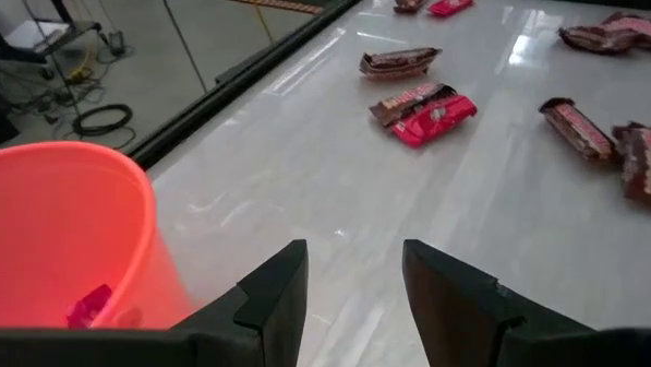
Query: If the brown candy bar at pixel (586, 137) were shoved straight toward the red candy bar at pixel (445, 113), which way would it slide in the camera's view, right or left?
Result: left
Query: If I want a cropped picture showing the brown candy bar at pixel (586, 137) without the red candy bar at pixel (445, 113), should I cut from the right or left side?
Result: left
